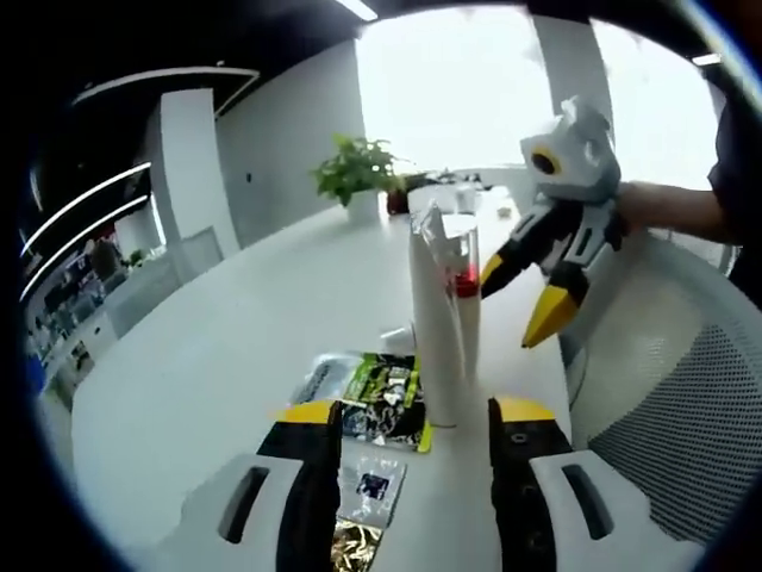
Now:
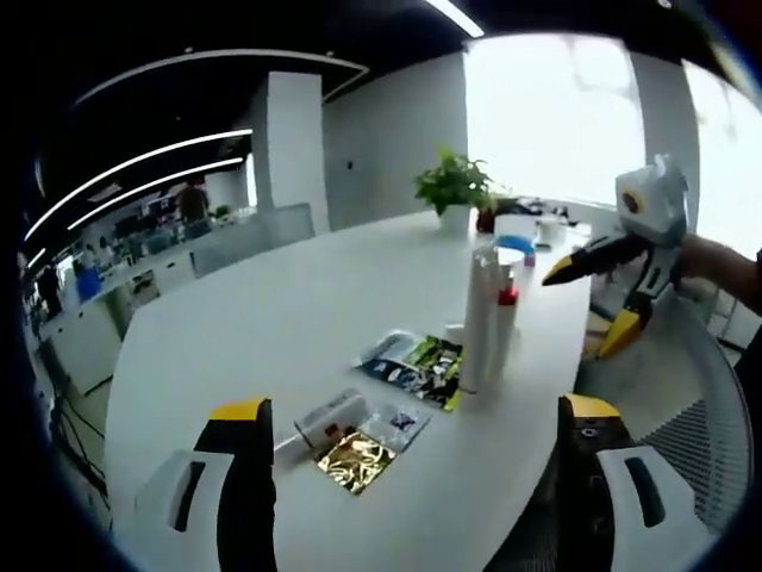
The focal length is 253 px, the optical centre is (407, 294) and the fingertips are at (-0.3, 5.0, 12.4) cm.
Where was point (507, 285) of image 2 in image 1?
[463, 266]
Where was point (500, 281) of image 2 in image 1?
[453, 261]
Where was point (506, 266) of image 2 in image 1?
[456, 239]
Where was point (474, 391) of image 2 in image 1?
[452, 425]
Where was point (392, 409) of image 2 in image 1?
[351, 470]
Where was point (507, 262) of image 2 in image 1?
[457, 234]
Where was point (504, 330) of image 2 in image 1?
[470, 332]
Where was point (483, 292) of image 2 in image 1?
[435, 279]
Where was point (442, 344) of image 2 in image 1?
[385, 361]
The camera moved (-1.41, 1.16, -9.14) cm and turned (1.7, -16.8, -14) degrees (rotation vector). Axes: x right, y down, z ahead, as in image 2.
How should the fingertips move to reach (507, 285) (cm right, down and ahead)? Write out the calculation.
Same point in image 1: (463, 266)
Lens distortion: too large to triangulate
Depth ≈ 24.1 cm
Right of the camera ≈ 10.1 cm
Down from the camera ≈ -0.9 cm
Offset = (right, down, depth) - fingertips = (10.1, -0.9, 24.1) - (-0.3, 5.0, 12.4) = (10.4, -5.9, 11.7) cm
Would closing now pinch that exact spot? no
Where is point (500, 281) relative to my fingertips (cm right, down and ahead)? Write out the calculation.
Same point in image 1: (453, 261)
Lens distortion: too large to triangulate
Depth ≈ 23.6 cm
Right of the camera ≈ 9.1 cm
Down from the camera ≈ -1.2 cm
Offset = (right, down, depth) - fingertips = (9.1, -1.2, 23.6) - (-0.3, 5.0, 12.4) = (9.4, -6.2, 11.2) cm
Would closing now pinch that exact spot? no
